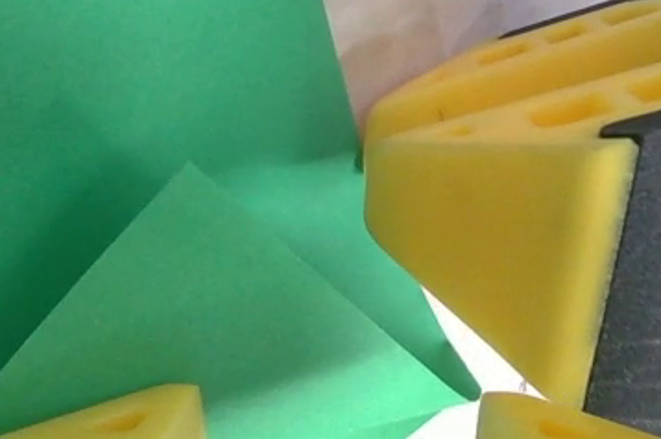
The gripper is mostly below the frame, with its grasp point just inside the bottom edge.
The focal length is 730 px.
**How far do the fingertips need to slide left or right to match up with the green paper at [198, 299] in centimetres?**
Left by 1.8cm

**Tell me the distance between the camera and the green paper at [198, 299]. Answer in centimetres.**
8.8cm

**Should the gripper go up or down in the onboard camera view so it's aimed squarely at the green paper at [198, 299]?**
Up

